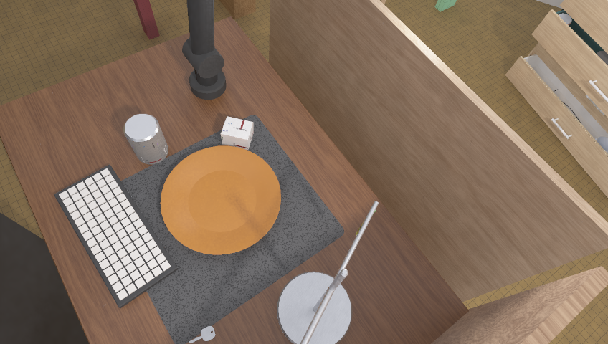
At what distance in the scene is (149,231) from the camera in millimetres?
852

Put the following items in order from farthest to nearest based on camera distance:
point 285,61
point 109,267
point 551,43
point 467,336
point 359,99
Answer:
point 551,43 → point 285,61 → point 359,99 → point 109,267 → point 467,336

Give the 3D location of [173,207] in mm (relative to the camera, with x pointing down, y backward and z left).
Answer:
(79, -881, 289)

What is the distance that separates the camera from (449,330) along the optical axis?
81.6cm

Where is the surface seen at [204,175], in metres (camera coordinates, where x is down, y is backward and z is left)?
(0.008, -0.935, 0.234)

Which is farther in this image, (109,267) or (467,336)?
(109,267)

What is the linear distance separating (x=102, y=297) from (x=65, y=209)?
8.35 inches

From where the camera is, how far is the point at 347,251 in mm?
888

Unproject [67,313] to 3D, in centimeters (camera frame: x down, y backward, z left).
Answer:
(48.5, -135.9, 80.9)

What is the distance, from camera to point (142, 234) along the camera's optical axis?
0.845 m

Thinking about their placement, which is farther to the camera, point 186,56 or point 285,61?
point 285,61

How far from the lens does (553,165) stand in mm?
2004

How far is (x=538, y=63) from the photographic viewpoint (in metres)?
2.285

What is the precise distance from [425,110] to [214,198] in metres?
0.517

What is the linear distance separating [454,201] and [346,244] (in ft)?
0.942

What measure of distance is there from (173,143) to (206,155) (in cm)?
9.7

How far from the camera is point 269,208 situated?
90.1 centimetres

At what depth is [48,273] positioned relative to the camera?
1391 millimetres

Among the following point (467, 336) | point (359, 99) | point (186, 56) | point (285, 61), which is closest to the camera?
point (467, 336)

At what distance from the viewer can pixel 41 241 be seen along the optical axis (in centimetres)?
150.9

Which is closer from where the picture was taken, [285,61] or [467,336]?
[467,336]

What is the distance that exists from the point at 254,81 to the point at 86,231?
1.807 ft

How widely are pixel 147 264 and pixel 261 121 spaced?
43.7 cm
